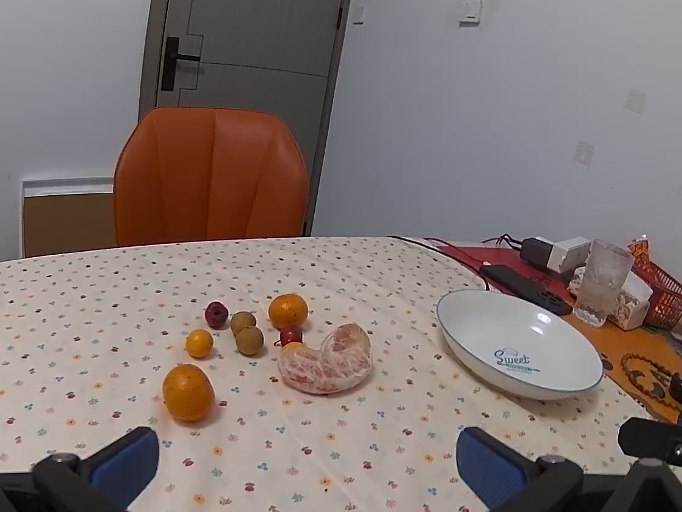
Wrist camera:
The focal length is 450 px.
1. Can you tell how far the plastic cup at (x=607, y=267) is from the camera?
About 0.580 m.
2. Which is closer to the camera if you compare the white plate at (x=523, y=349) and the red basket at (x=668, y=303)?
The white plate sits closer.
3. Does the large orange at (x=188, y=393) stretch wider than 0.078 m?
no
